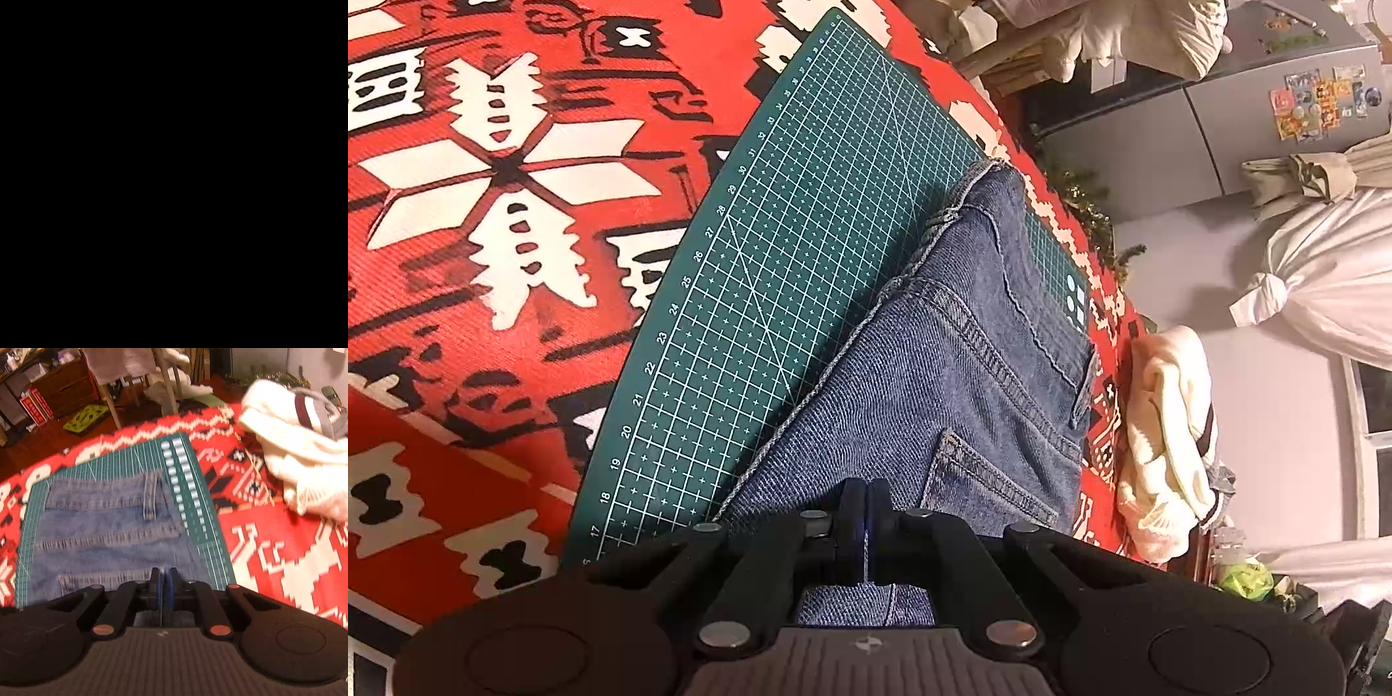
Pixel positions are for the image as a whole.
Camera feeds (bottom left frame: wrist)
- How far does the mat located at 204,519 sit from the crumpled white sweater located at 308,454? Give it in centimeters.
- Roughly 14 centimeters.
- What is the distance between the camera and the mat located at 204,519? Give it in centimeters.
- It's 22 centimeters away.
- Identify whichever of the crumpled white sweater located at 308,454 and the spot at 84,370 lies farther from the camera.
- The spot at 84,370 lies farther out.
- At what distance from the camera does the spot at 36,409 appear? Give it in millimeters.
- The depth is 1351 millimeters.
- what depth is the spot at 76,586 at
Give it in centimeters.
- 19 centimeters or so.
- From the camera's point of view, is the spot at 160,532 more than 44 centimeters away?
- no
